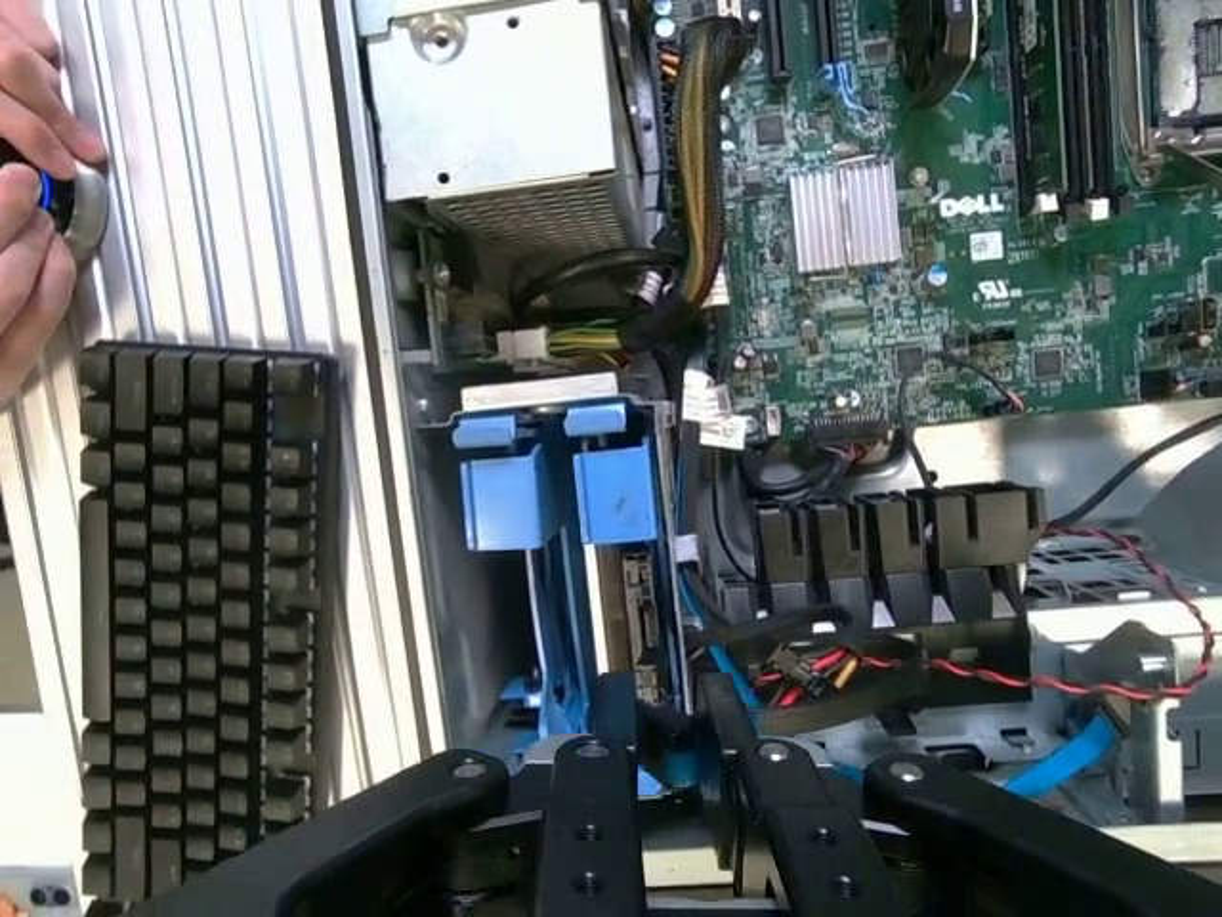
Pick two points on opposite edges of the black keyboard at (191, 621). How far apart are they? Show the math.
Physical span: about 12.1 cm
Opposite edges: (83, 621), (319, 621)
Span in the image = 319 - 83 = 236 px
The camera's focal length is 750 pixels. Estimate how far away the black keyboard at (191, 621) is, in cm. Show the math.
Distance from the camera = focal length * physical span / span in the image = 750 * 12.1 / 236 = 38.5 cm
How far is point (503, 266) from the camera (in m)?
0.278
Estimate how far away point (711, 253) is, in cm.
26.4
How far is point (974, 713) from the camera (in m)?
0.266
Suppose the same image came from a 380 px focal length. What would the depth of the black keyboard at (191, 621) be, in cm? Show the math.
Distance from the camera = focal length * physical span / span in the image = 380 * 12.1 / 236 = 19.5 cm
